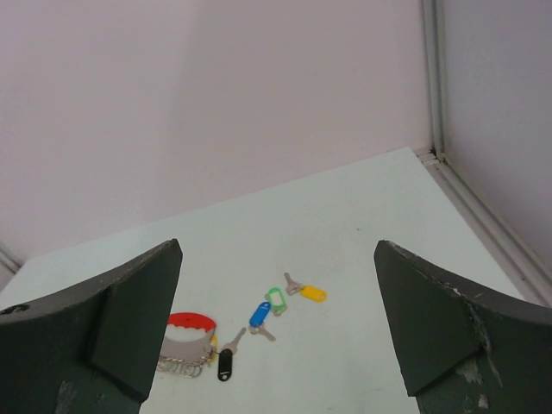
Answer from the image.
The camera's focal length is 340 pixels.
Prompt: How far does the spot at pixel (503,333) lie from the point of view of this shot? Answer in a sentence.
Response: It's 6.4 cm away.

Prompt: How far does the spot at pixel (253,143) lie from the point of view of this shot? Answer in a sentence.
Response: It's 77.7 cm away.

Prompt: How far does the spot at pixel (222,241) lie from the point of view of this shot? Answer in a sentence.
Response: It's 73.0 cm away.

Prompt: How far does the spot at pixel (219,349) lie from the point of view of this shot? Answer in a sentence.
Response: It's 52.0 cm away.

Prompt: How far does the spot at pixel (115,377) lie from the point of view of this shot? Answer in a sentence.
Response: It's 9.1 cm away.

Prompt: How far does the spot at pixel (533,369) lie from the point of view of this shot? Answer in a sentence.
Response: It's 5.8 cm away.

